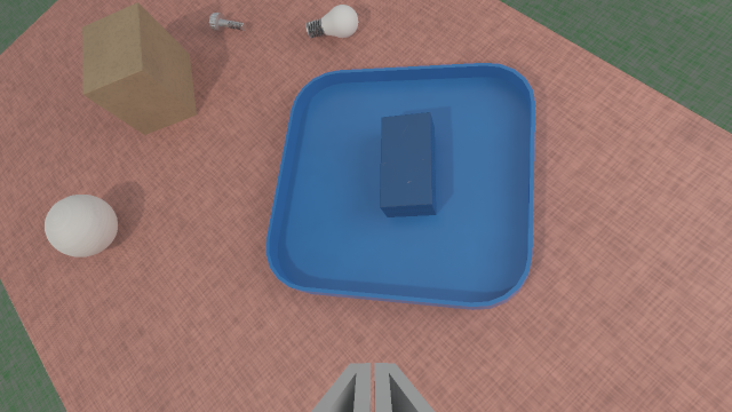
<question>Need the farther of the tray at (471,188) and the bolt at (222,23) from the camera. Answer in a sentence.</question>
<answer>The bolt is the farther one.</answer>
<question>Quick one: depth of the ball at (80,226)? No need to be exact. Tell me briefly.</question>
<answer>Around 43 cm.</answer>
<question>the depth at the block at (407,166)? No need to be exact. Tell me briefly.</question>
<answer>38 cm, roughly.</answer>
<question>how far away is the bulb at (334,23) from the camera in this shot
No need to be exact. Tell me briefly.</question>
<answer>45 cm from the camera.</answer>
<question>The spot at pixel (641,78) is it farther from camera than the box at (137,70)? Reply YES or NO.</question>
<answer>YES.</answer>
